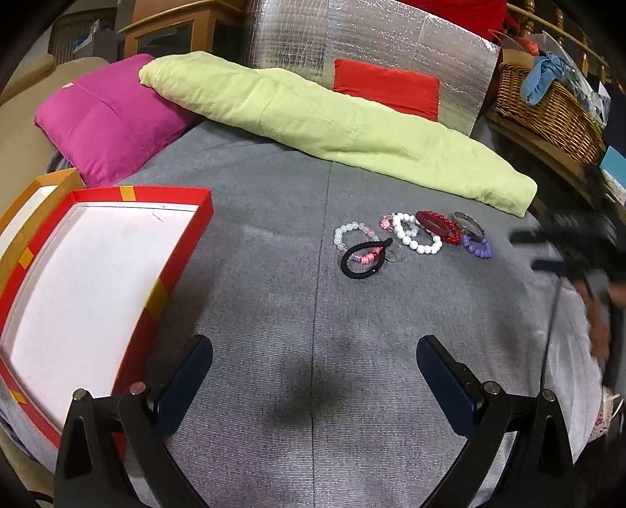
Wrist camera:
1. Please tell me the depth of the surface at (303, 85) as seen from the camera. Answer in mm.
465 mm.
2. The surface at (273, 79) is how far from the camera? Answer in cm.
32.5 cm.
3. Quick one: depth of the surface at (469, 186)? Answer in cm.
38.5 cm.
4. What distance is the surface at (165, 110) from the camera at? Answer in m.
0.317 m.
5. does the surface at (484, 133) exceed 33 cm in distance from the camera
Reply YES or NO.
YES.
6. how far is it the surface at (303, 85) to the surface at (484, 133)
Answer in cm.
88.7 cm.
